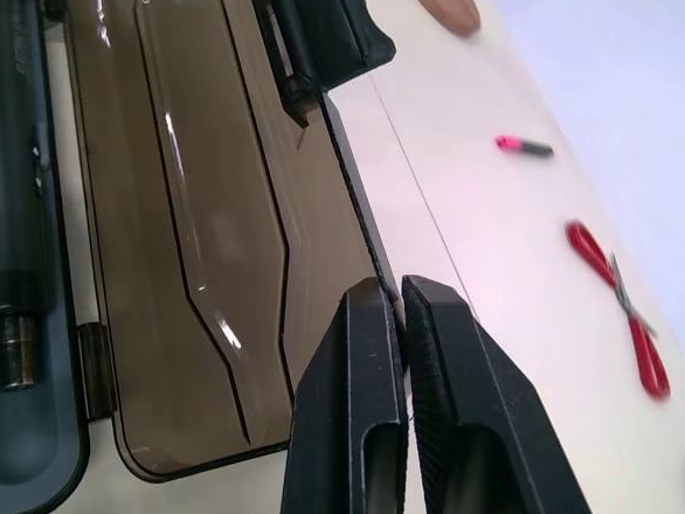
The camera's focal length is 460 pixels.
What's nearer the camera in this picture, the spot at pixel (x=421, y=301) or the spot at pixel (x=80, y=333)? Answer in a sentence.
It looks like the spot at pixel (x=421, y=301) is nearer.
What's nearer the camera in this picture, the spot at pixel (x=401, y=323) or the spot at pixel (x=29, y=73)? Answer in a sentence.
It looks like the spot at pixel (x=401, y=323) is nearer.
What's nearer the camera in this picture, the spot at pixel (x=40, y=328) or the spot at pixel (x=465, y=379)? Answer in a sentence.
It looks like the spot at pixel (x=465, y=379) is nearer.
